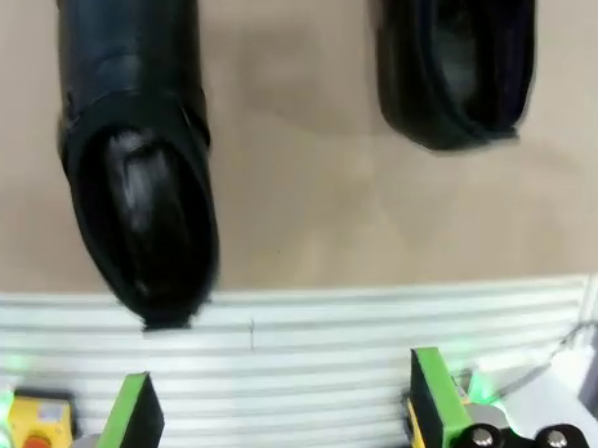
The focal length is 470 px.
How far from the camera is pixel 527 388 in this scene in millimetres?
578

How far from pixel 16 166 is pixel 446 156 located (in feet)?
1.006

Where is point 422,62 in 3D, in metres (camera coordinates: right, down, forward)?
(0.067, -0.087, 0.239)

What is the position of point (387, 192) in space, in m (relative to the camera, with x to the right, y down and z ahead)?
(0.064, -0.023, 0.336)

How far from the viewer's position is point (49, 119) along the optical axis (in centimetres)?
27.1

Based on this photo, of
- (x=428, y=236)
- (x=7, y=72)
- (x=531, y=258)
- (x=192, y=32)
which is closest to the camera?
(x=192, y=32)

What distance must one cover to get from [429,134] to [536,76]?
0.483 ft

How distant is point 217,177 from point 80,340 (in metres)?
0.295

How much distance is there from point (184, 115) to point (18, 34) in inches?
6.05

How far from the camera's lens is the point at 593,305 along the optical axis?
60.9cm

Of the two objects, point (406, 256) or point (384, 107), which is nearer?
point (384, 107)

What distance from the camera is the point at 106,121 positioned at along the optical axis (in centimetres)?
18.8

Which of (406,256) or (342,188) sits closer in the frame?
(342,188)

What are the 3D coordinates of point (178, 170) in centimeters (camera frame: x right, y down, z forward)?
(-5.8, -2.6, 22.2)

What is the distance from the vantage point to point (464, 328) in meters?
0.563

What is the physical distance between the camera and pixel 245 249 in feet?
1.075

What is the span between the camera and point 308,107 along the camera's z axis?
0.306m

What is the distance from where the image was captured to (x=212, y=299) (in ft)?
1.588

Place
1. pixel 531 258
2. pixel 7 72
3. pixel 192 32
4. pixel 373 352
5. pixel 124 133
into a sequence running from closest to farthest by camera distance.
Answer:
pixel 124 133 → pixel 192 32 → pixel 7 72 → pixel 531 258 → pixel 373 352

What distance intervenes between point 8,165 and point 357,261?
0.261m

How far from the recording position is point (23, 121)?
0.877 feet

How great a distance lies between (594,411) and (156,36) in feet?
8.172
